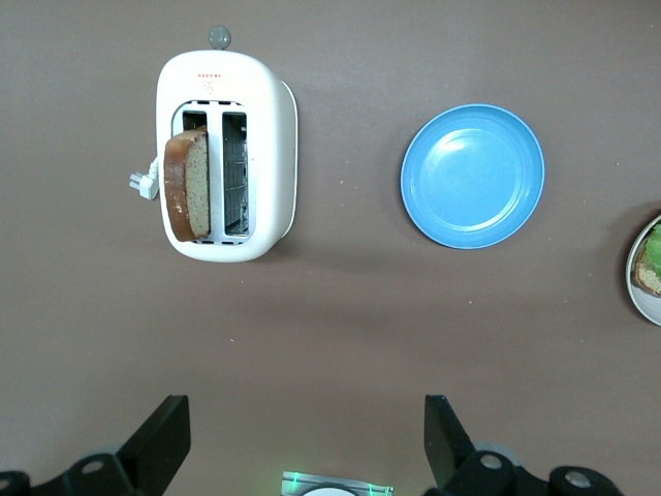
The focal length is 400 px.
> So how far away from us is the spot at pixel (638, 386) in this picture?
64.2 cm
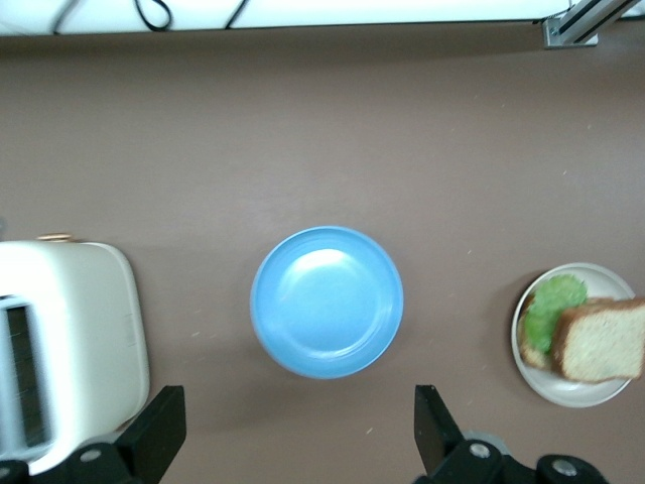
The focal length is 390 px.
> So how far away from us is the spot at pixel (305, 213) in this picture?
54.0 cm
